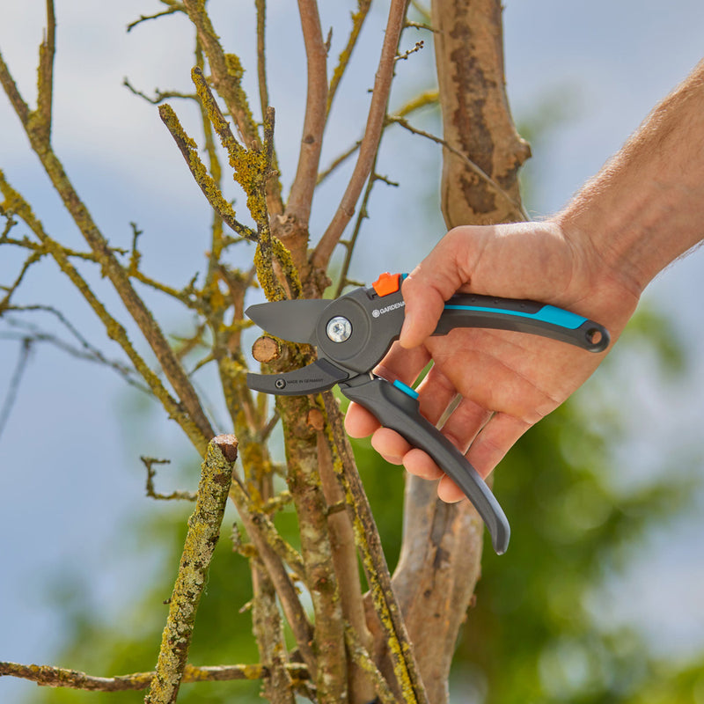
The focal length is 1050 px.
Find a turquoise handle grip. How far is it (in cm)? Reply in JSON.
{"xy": [523, 320], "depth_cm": 55.7}
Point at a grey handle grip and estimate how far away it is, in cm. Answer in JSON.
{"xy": [433, 443], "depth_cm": 58.3}
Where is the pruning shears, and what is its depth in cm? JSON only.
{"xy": [370, 341], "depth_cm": 58.7}
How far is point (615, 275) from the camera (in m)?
0.614
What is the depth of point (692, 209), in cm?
60.9
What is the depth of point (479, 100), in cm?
82.0
